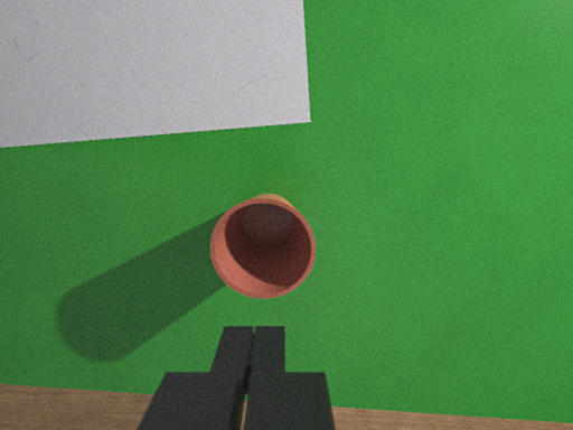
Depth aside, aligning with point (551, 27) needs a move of 219 mm to the right and 158 mm up.
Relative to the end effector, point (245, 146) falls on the left.
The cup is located 179 mm from the end effector's fingertips.
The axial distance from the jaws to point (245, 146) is 181 mm.
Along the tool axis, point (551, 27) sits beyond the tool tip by 177 mm.
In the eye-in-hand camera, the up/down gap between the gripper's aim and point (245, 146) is 67 mm up.
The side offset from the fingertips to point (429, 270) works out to 143 mm to the right.
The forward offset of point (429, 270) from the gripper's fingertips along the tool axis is 184 mm.
